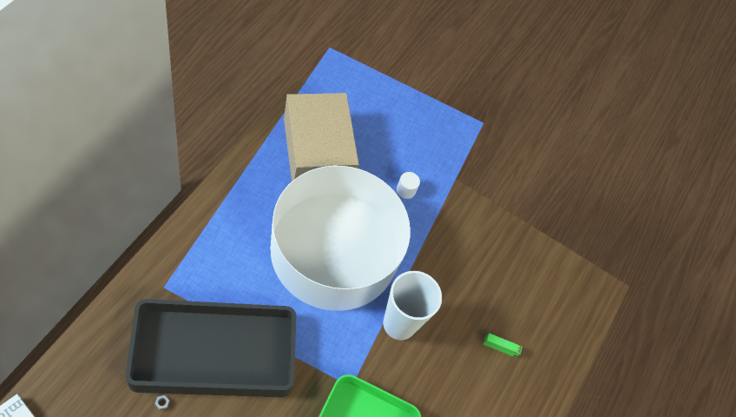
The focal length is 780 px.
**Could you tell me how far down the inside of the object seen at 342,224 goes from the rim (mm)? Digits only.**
80

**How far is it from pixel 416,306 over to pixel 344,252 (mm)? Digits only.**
138

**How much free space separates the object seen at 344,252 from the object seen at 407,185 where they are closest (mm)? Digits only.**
49

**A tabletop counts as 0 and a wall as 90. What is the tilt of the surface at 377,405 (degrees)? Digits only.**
0

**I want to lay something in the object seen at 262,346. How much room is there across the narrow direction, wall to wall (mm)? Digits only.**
106

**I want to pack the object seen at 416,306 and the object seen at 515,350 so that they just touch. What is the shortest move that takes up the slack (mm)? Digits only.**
98

